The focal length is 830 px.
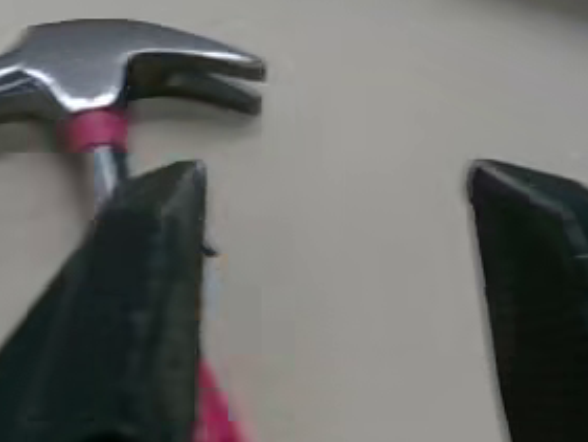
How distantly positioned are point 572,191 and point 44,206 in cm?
13.5

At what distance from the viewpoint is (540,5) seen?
0.749ft

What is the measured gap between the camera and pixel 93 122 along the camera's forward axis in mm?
183

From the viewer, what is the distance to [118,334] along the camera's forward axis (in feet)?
0.208

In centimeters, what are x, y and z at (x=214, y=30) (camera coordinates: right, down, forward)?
(-2.1, -5.0, 22.0)

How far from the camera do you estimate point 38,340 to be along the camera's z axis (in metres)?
0.064

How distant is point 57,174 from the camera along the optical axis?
19.2 centimetres

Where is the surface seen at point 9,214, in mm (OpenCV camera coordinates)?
(-64, -1, 185)

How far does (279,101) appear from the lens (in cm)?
20.7

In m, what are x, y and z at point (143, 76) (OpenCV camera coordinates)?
(-0.036, -0.034, 0.197)

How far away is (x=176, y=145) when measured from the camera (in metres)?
0.198

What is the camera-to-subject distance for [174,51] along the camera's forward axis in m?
0.194

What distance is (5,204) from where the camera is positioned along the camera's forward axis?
0.187 meters
